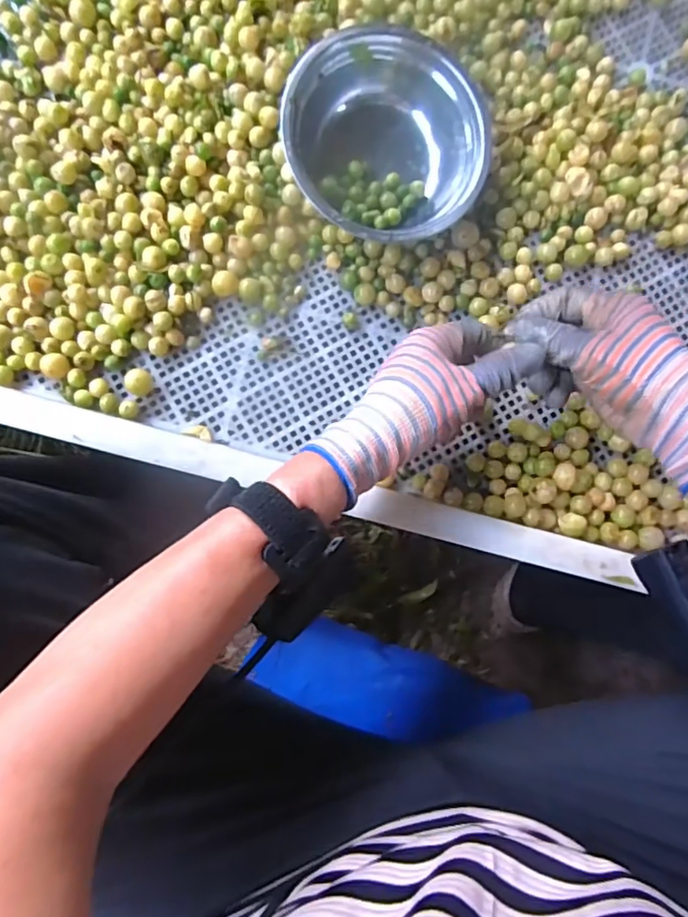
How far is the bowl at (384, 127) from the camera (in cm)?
41.1
